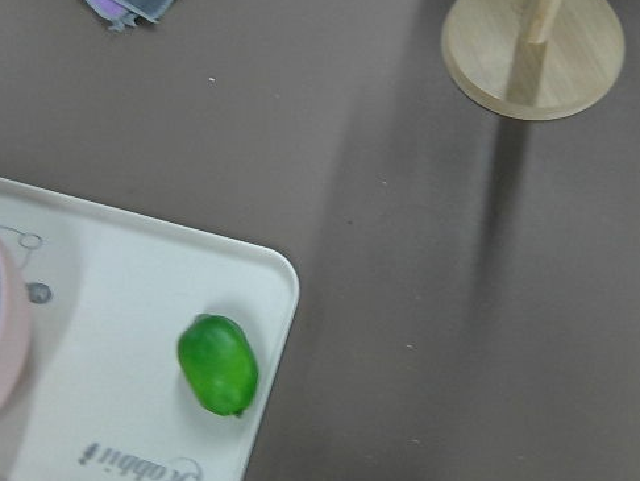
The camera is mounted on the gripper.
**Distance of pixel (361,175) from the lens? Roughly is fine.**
49 cm

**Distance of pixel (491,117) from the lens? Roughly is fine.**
49 cm

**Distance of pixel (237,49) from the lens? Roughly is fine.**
55 cm

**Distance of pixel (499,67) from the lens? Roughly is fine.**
50 cm

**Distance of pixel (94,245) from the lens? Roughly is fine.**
49 cm

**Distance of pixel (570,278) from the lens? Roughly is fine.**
44 cm

